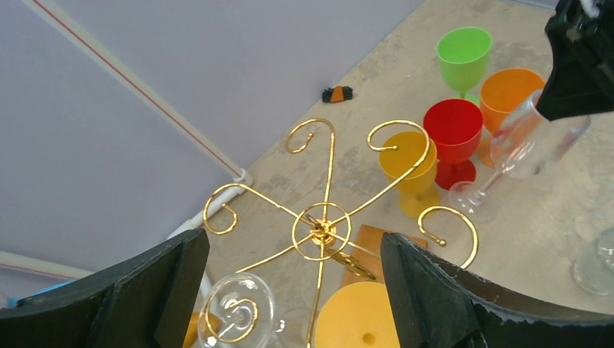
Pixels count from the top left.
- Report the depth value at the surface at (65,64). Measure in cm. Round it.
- 47 cm
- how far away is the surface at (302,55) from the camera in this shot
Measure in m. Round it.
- 0.73 m
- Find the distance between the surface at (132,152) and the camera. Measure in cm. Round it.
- 60 cm
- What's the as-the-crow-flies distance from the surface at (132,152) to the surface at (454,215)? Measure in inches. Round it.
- 24 in
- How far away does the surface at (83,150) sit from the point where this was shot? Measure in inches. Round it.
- 22 in
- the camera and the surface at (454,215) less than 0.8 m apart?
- yep
